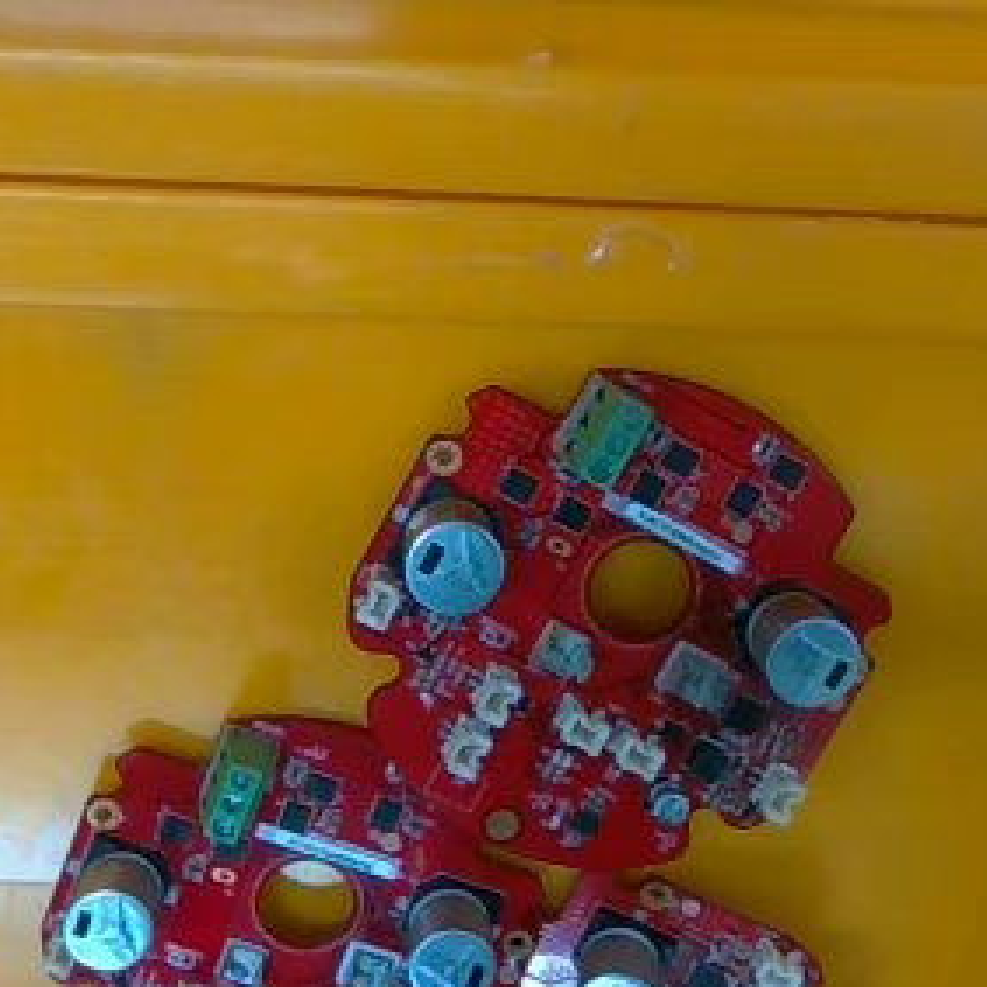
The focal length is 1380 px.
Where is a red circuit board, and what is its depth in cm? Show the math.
Location: (533, 722)
Edges: (493, 839), (733, 400)
Size in pixels = √((733 - 493)² + (839 - 400)²) = 500 px
Physical size ≈ 9.1 cm
Distance from the camera = focal length · physical size / size in pixels = 1380 · 9.1 / 500 = 25.1 cm
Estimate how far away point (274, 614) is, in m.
0.25
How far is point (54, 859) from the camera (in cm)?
27.0
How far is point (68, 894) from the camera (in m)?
0.26
